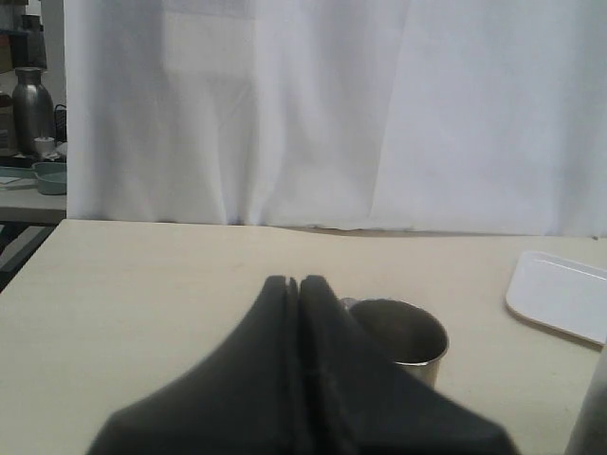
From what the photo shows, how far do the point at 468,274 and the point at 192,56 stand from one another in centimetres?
47.3

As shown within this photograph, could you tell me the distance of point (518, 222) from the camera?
0.756 metres

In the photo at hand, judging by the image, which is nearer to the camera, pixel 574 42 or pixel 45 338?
pixel 45 338

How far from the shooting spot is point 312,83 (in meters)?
0.642

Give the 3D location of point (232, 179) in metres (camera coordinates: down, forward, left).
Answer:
(-0.040, 0.702, 0.104)

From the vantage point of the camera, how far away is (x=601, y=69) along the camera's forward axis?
2.237 ft

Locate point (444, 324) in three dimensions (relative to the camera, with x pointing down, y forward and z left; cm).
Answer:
(13.1, 52.0, -15.8)

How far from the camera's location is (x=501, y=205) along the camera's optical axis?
74.2 centimetres

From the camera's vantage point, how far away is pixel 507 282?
62.0 centimetres

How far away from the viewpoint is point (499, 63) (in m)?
0.661

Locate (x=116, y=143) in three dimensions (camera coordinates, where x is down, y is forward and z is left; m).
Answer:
(-0.088, 0.665, 0.263)

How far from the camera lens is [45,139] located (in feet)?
3.334

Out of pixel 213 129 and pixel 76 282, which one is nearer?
pixel 76 282

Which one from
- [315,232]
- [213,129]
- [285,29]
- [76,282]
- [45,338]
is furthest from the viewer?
[315,232]

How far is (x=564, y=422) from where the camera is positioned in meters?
0.402

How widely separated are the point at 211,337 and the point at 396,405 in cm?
43.3

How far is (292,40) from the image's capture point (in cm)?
62.4

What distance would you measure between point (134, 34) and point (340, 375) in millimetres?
643

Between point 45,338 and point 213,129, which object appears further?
point 213,129

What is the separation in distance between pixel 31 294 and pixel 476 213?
620mm

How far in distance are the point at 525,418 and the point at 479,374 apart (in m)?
0.055

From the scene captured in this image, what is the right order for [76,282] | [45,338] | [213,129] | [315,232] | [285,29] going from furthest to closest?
[315,232] > [213,129] > [285,29] > [76,282] > [45,338]

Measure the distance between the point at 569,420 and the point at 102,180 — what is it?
0.628 m
